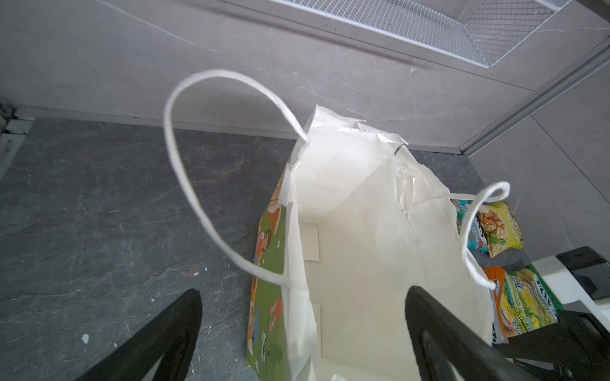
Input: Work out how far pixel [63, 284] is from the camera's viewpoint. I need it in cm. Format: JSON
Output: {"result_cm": 27.9}
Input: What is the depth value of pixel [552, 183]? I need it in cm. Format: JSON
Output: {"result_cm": 59.6}
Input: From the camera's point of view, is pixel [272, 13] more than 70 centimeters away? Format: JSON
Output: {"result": false}
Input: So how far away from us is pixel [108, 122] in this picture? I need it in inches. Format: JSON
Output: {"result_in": 15.8}
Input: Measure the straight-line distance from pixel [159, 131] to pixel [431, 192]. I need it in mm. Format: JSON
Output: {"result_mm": 480}
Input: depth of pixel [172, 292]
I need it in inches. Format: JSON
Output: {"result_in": 12.2}
